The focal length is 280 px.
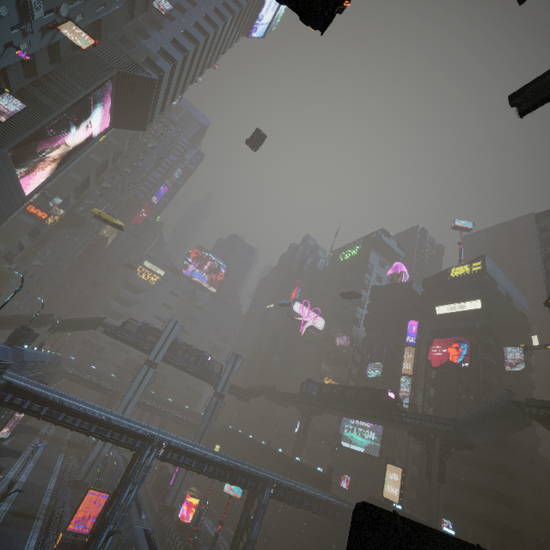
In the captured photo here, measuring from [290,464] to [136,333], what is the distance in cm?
3522

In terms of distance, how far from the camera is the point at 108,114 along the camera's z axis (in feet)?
137

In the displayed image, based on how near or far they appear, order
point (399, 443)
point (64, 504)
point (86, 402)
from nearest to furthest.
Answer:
point (86, 402), point (64, 504), point (399, 443)

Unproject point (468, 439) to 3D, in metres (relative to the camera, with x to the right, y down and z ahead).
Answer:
(22.31, 18.94, 31.66)

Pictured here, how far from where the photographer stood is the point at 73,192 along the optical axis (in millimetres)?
54688

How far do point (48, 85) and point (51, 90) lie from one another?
55 centimetres

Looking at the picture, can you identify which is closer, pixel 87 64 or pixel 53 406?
pixel 53 406

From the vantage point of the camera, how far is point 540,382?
6956 cm

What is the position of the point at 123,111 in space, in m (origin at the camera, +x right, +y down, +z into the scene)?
(-19.72, -21.28, 35.75)

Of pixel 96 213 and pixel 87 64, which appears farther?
pixel 96 213

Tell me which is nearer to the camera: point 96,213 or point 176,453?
point 176,453

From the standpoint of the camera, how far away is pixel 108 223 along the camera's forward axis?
38.6m

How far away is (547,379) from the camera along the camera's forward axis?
68875 millimetres

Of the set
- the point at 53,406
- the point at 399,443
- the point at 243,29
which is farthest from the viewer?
the point at 243,29

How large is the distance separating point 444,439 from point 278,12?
80.2 metres

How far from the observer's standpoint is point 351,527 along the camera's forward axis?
7.11 meters

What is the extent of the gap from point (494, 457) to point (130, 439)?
42790 millimetres

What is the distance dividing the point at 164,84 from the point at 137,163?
49981 mm

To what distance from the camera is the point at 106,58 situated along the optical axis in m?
30.2

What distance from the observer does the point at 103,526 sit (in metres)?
23.1

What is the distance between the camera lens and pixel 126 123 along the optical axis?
124 feet

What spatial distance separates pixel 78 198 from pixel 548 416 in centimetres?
8007

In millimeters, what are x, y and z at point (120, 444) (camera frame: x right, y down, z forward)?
(-13690, 15063, 24406)
